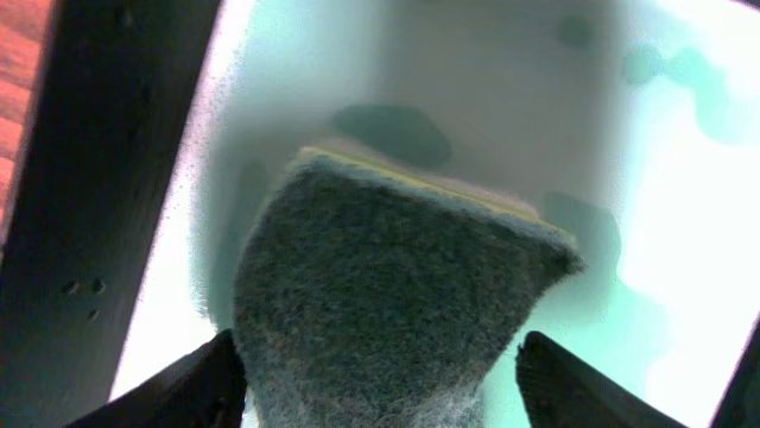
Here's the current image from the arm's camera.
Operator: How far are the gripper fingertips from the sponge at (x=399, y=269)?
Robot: My estimate: 23 millimetres.
